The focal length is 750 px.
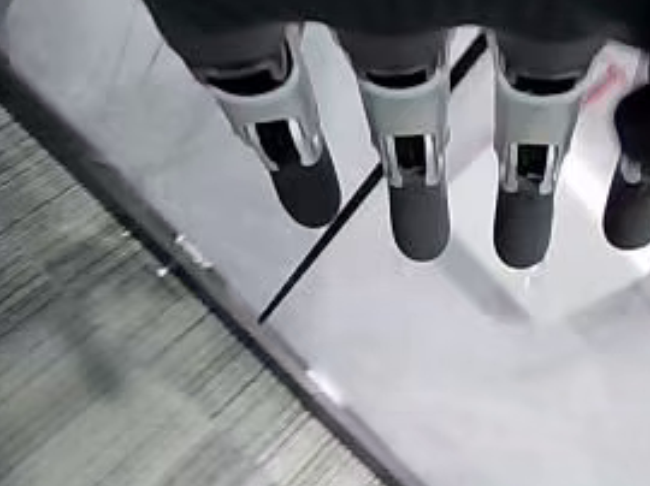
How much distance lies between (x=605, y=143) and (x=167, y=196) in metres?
0.389

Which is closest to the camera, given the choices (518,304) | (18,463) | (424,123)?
(424,123)

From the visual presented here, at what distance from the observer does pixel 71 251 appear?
62.4cm

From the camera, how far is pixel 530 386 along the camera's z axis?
39.5 centimetres

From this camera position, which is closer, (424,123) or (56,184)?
(424,123)

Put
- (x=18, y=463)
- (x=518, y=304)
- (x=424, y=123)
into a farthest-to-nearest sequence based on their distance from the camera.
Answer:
(x=18, y=463) > (x=518, y=304) > (x=424, y=123)

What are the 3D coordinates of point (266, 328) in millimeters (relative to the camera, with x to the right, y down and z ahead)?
(-45, 69, 614)

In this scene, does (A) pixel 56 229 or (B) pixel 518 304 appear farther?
(A) pixel 56 229

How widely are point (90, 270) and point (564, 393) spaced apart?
1.274 feet

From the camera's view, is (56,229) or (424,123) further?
(56,229)

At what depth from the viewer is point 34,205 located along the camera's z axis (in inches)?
24.75

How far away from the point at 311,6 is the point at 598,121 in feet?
0.654

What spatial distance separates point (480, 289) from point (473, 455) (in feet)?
0.579

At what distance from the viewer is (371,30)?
8.3cm

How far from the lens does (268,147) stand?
160mm

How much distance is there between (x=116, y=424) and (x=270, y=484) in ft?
0.399

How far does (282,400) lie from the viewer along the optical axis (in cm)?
62.9

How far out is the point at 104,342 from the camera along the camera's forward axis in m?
0.607

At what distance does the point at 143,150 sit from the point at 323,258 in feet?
0.535

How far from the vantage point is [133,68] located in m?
0.498

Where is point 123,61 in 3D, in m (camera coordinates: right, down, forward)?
(-0.112, -0.102, 0.501)

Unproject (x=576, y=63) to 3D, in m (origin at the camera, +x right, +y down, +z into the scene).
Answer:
(0.039, -0.028, 0.116)

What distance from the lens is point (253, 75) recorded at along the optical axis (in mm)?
134
